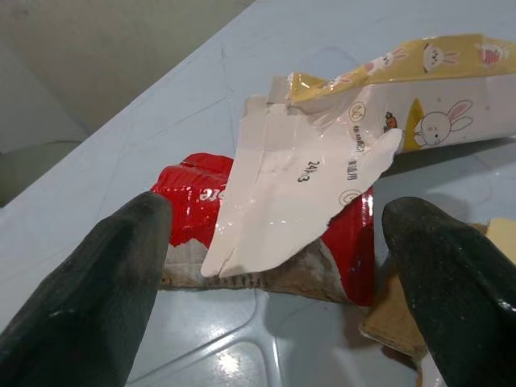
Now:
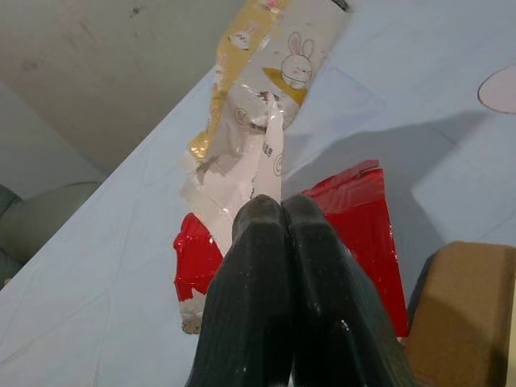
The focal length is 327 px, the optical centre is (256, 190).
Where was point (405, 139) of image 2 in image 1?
hidden
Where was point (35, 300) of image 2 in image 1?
[7, 243]
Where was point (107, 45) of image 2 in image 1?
[107, 0]
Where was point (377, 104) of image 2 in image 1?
hidden
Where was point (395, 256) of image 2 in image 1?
moved
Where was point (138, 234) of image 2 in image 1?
[122, 187]
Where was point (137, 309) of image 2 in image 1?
hidden
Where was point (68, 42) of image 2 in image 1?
out of view
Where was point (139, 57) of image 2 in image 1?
[139, 17]
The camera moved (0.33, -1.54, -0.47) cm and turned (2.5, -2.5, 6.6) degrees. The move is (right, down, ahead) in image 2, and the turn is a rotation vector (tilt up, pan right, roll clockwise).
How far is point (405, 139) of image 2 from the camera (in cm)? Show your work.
In image 1: hidden, so can't triangulate
Depth ≈ 19.0 cm
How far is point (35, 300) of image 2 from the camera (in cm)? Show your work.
In image 1: (7, 243)
Lens distortion: small
Without the rotation = (7, 243) rotated by (-2.5, 2.5, -6.6) degrees = (35, 283)
Disparity in y = 283 − 300 = -17 px
Pixels from centre = 283 − 190 = 93 px
Depth = (focal length × move down − pixels from centre × move ahead) / disparity = (327 × (-1.54) − 93 × (-0.47)) / (-17) = (-503.58 − (-43.71)) / (-17) = -459.87 / (-17) = 27.1 cm
